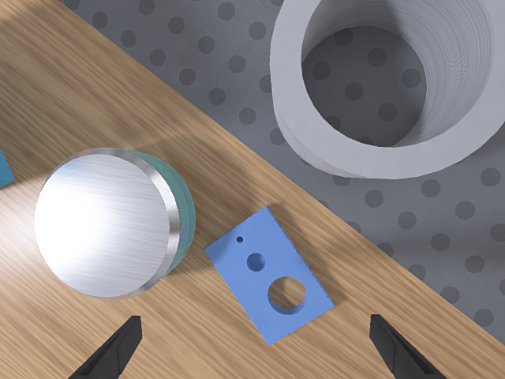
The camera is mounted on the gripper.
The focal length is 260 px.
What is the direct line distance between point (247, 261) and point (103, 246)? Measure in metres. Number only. 0.08
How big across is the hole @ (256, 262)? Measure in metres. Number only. 0.01
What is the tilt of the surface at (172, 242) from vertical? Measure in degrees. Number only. 46
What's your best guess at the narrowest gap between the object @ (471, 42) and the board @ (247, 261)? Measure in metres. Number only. 0.04
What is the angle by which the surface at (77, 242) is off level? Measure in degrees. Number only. 0
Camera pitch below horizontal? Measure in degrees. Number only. 83
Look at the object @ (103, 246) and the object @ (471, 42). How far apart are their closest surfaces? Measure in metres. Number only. 0.07
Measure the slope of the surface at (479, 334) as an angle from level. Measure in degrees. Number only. 0
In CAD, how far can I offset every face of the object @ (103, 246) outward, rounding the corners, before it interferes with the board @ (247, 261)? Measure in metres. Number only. 0.01
